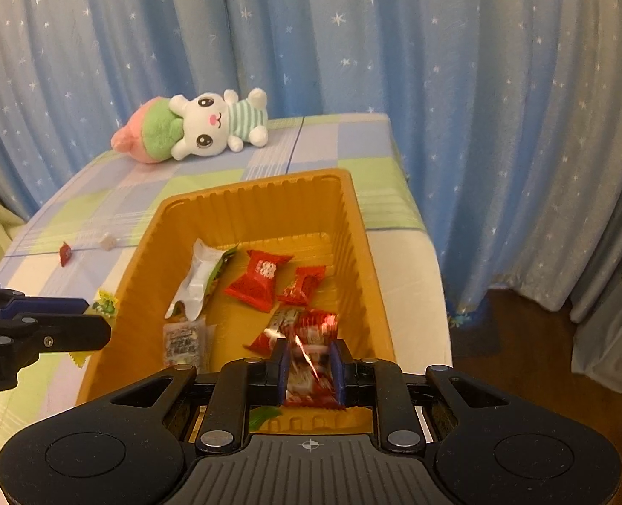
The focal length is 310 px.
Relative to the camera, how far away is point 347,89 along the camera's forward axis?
0.65m

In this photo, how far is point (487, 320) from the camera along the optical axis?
3.457 feet

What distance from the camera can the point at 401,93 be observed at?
68.9cm

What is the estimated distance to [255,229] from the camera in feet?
1.17

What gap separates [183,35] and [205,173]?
1.214ft

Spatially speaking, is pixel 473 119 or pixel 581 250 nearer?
pixel 473 119

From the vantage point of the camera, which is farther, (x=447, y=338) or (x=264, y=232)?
(x=264, y=232)

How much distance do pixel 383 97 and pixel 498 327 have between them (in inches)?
35.48

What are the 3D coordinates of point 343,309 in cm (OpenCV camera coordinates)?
(2.7, 4.6, 25.8)

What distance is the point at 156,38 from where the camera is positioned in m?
0.63

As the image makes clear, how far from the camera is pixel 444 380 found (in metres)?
0.08

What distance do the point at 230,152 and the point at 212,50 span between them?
0.28 m

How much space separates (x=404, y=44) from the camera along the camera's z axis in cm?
60.7

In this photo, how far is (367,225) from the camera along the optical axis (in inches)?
13.96

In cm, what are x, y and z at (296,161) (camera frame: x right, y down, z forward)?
(-2.3, -14.5, 49.5)

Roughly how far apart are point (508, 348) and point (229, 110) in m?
1.13

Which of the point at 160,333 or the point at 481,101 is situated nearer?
the point at 160,333
